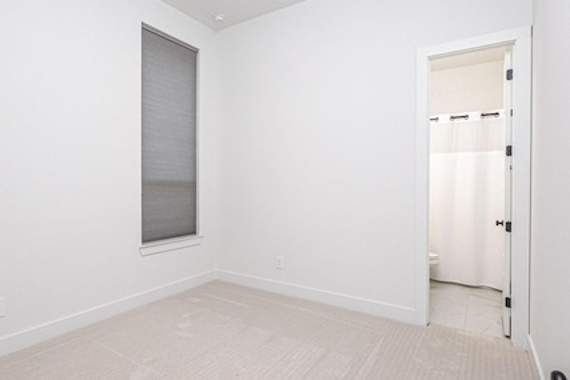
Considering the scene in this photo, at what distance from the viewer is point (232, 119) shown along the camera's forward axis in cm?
363

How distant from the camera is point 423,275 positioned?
2.75 m

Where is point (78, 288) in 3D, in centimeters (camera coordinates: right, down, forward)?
(-157, 75, 241)

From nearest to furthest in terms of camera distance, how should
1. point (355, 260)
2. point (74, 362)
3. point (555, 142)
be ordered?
point (555, 142) < point (74, 362) < point (355, 260)

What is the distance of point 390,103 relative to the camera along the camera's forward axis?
2821 mm

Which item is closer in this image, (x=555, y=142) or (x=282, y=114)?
(x=555, y=142)

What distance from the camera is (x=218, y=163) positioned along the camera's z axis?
3760mm

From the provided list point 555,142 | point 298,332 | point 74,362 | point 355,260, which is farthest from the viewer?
point 355,260

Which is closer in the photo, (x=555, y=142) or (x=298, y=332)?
(x=555, y=142)

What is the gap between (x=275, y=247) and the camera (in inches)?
134

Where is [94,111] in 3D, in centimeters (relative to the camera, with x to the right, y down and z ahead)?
(-151, -62, 248)

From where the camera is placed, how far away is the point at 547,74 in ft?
6.02

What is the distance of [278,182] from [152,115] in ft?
4.51

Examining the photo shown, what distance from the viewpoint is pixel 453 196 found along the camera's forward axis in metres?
4.19

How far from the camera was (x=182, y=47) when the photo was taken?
3353 mm

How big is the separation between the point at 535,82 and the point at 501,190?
197 cm

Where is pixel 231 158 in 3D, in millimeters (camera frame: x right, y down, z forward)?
(-611, -358, 3662)

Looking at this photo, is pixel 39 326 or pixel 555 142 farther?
pixel 39 326

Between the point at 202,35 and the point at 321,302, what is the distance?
2983mm

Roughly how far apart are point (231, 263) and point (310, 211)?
1127 millimetres

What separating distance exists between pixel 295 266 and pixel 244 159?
3.98ft

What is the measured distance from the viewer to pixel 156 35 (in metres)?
3.07

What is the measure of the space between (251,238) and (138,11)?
2.42 m
